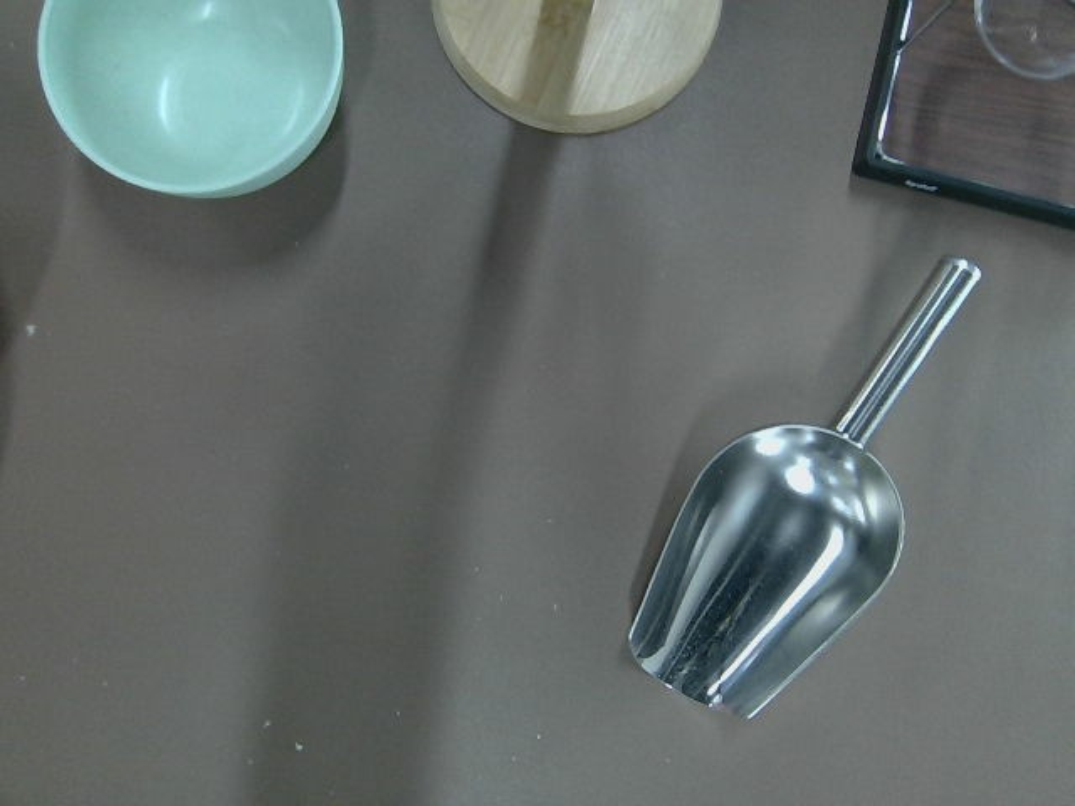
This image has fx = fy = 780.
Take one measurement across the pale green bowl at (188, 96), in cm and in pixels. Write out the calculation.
Actual size ≈ 12.9 cm
Edge pixels: (47, 98), (338, 98)
Size in pixels = 338 − 47 = 291 px
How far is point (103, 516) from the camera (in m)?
0.387
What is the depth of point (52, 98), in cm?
34.2
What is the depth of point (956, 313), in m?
0.402
